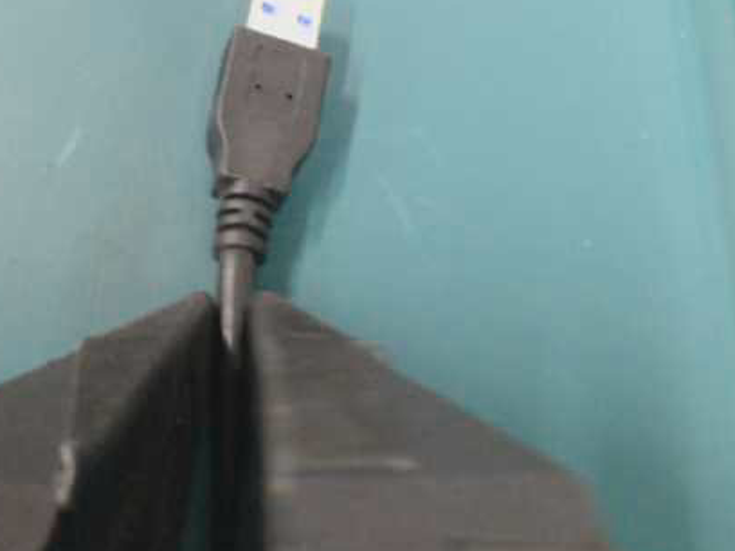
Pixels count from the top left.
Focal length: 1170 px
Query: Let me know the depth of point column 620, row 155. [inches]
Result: 6.6 in, roughly.
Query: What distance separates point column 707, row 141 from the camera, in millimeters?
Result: Looks like 171 mm.
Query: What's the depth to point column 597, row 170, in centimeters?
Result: Close to 16.7 cm.
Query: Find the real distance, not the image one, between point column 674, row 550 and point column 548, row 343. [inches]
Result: Around 1.2 in.
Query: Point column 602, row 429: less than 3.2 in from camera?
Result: No.
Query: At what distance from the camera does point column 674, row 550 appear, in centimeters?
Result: Roughly 14.9 cm from the viewpoint.
